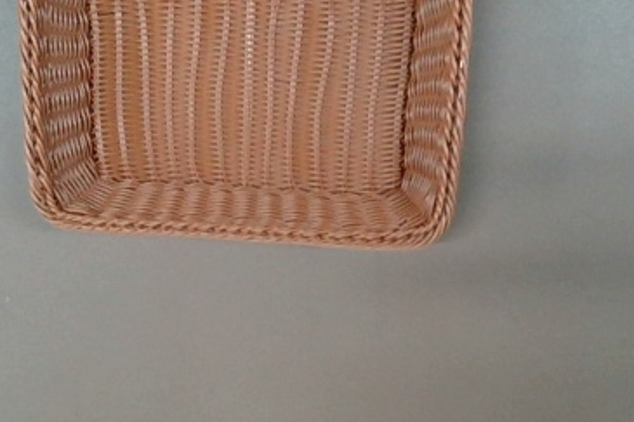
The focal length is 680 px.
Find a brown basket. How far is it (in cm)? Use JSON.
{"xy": [242, 77], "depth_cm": 58.1}
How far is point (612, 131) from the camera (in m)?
0.58
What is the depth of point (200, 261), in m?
0.62
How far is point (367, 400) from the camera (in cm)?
65.0
